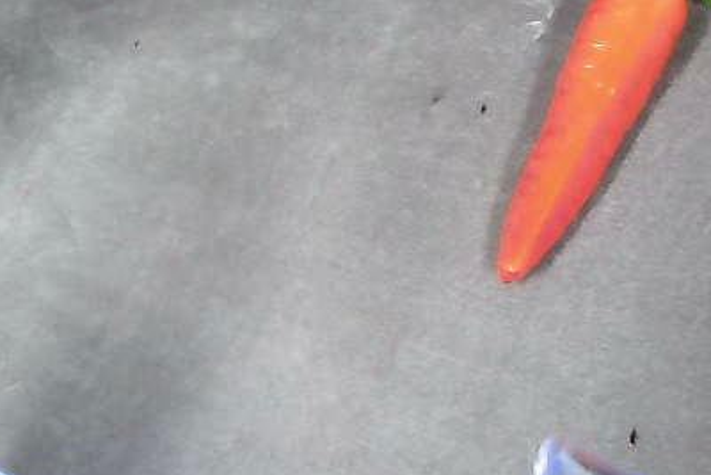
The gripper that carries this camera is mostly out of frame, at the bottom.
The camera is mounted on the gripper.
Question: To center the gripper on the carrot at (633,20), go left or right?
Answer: right

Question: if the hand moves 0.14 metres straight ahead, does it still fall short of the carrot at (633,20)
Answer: Yes.

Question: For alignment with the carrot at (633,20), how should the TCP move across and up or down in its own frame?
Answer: 0.147 metres right / 0.063 metres up.

